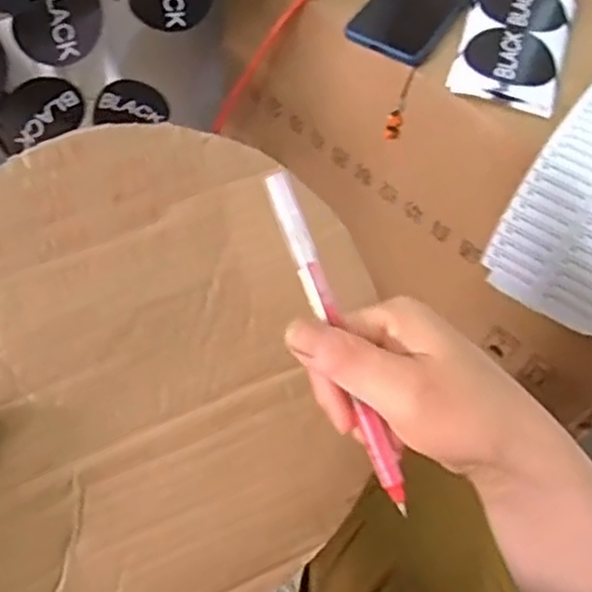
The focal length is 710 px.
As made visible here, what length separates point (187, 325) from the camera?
34.8cm

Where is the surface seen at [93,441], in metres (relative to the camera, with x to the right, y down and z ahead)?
(-0.095, 0.068, 0.337)

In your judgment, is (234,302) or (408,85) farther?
(408,85)

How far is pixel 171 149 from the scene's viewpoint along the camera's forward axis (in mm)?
339

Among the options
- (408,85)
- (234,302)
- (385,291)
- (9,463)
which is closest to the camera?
(9,463)

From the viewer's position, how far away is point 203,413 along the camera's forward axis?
0.356 metres

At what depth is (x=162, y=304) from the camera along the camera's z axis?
1.120ft

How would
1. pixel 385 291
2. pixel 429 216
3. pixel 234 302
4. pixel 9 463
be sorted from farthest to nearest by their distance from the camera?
1. pixel 385 291
2. pixel 429 216
3. pixel 234 302
4. pixel 9 463

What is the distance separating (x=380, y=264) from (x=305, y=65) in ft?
0.774

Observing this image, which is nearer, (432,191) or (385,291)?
(432,191)

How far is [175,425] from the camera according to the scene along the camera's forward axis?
351 millimetres

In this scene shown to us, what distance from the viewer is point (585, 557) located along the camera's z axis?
330 millimetres

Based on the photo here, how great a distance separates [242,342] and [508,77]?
0.374 metres

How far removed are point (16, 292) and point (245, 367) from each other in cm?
11.7

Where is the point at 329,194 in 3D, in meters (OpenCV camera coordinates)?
(0.038, -0.114, 0.788)

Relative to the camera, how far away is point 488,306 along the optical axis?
0.720 metres

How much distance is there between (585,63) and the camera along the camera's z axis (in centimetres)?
69.9

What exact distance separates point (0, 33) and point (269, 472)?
1.298ft

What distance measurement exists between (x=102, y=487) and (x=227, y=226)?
13.8 centimetres

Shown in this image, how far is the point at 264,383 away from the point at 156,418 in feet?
0.184

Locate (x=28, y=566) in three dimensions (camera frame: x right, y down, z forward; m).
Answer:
(-0.123, 0.124, 0.334)

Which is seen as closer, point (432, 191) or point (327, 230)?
point (327, 230)

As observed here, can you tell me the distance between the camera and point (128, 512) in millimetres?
349
